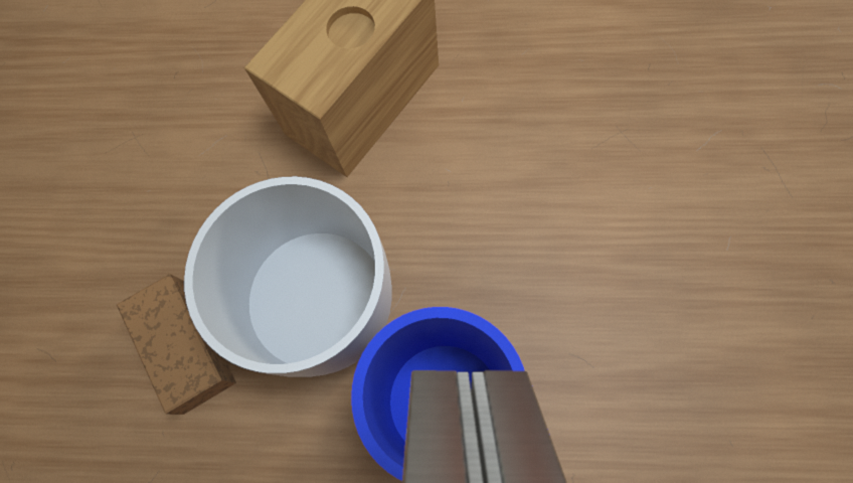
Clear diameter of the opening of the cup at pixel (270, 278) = 65 mm
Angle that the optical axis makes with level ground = 73 deg
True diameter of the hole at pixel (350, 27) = 19 mm
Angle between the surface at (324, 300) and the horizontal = 0 deg
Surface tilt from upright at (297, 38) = 90 deg
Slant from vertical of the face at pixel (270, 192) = 1 deg
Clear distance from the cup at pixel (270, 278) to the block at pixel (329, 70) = 23 mm
